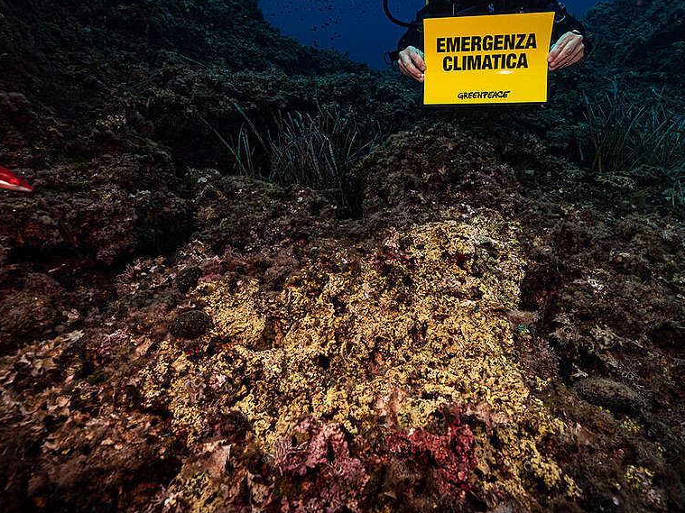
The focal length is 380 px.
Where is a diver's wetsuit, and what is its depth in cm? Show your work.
Pixel: (512, 2)
Opposite edges: (418, 13), (578, 22)
Size in pixels = sqrt((578 - 418)^2 + (22 - 13)^2) = 160 px
True size ≈ 60.6 cm
Distance from the camera = focal length * true size / size in pixels = 380 * 60.6 / 160 = 143.9 cm
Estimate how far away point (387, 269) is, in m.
0.695
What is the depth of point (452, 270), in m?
0.690
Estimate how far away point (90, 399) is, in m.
0.532
